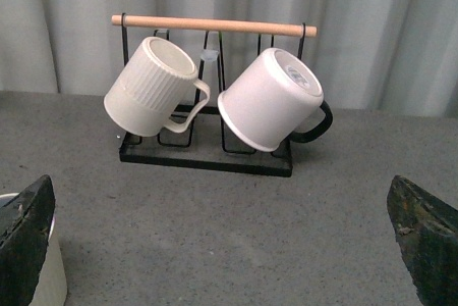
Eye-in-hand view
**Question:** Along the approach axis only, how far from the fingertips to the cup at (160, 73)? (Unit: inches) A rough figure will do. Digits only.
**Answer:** 13

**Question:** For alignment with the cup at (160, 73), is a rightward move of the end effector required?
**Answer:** No

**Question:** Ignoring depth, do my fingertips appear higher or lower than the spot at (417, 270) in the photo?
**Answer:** Higher

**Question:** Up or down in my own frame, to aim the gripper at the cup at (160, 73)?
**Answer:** down

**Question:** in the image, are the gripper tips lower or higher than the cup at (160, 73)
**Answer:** Lower

